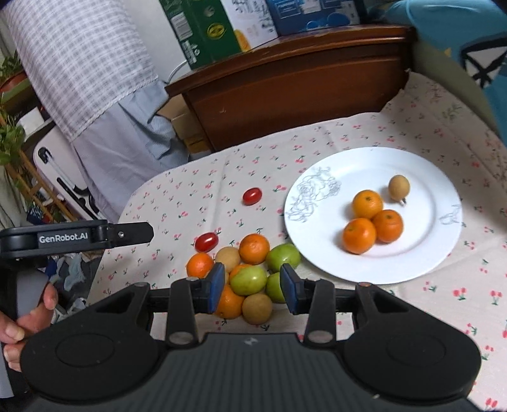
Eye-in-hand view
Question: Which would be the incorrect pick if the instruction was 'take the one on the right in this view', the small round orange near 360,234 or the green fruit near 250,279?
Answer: The green fruit

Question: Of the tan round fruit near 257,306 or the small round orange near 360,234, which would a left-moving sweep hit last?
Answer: The tan round fruit

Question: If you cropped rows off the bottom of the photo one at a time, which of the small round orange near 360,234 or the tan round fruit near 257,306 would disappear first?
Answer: The tan round fruit

